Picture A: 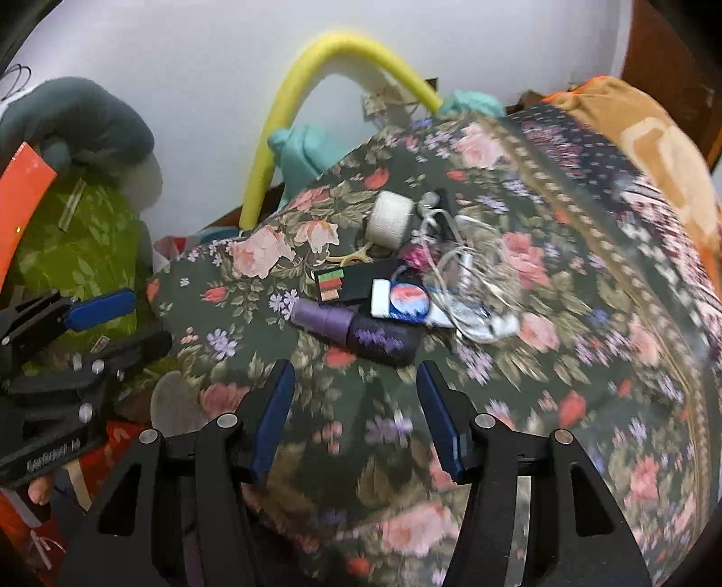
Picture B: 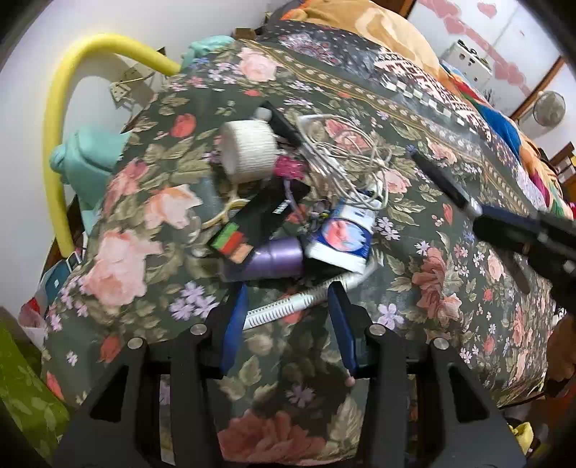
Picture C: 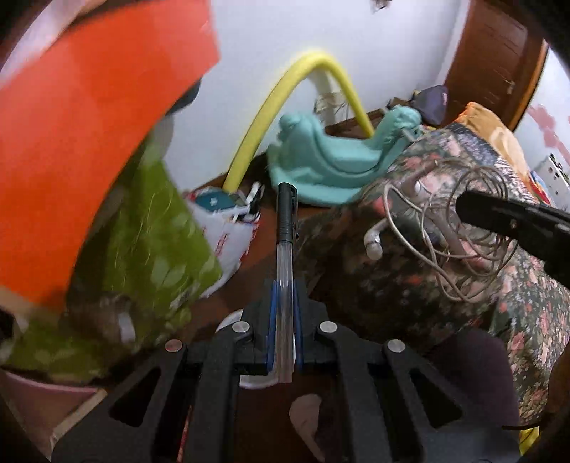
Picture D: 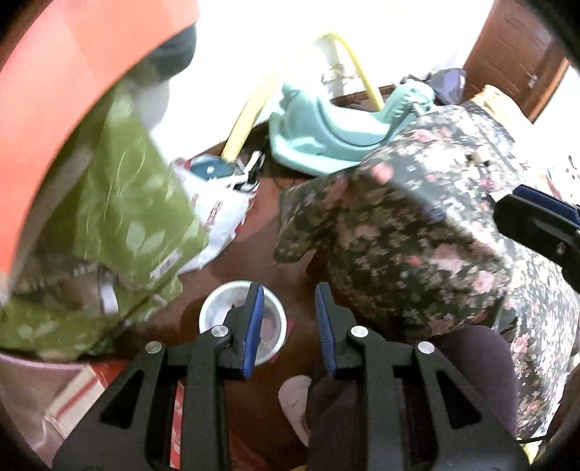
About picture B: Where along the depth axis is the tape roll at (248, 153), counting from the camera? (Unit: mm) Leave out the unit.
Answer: 112
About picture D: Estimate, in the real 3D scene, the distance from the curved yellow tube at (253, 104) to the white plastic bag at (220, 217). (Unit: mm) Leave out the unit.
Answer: 427
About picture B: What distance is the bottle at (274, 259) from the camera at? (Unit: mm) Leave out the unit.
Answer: 113
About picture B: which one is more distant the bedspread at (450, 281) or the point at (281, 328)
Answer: bedspread at (450, 281)
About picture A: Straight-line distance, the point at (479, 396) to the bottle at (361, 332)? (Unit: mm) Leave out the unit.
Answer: 85
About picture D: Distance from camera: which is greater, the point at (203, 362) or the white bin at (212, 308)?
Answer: white bin at (212, 308)
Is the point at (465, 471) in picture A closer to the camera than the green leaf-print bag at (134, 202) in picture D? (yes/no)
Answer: yes
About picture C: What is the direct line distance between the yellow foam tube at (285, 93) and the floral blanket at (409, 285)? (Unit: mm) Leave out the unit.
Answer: 727
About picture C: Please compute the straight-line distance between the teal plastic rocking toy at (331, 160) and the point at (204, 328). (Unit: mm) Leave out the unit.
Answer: 709
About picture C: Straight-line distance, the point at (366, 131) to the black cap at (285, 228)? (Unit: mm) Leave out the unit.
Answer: 1153
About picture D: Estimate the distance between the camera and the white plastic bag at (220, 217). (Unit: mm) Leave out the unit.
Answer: 585
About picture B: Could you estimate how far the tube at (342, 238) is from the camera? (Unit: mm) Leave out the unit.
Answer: 119
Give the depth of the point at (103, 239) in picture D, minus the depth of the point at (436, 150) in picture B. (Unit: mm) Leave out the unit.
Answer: -63
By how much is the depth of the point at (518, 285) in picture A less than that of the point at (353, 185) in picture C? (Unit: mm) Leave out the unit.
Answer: 639
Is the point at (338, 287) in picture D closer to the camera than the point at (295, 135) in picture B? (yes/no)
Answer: no
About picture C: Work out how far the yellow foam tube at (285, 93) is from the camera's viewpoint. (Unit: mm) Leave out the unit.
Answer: 684
